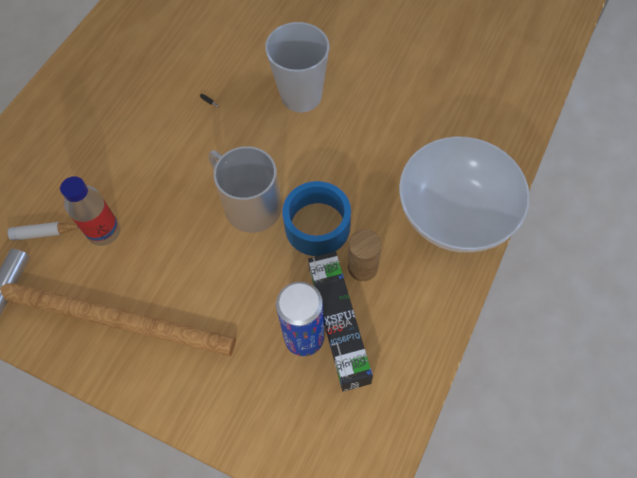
Distance from camera to the marker located at (x=39, y=230): does it exceed 60 inches? Reply YES or NO. Answer: NO
dist point (x=11, y=280) to the mug located at (x=247, y=181), in inches? A rough figure will do. Answer: 13
Find the depth of the mug located at (x=247, y=181). [inches] A rough figure will do. Answer: 38
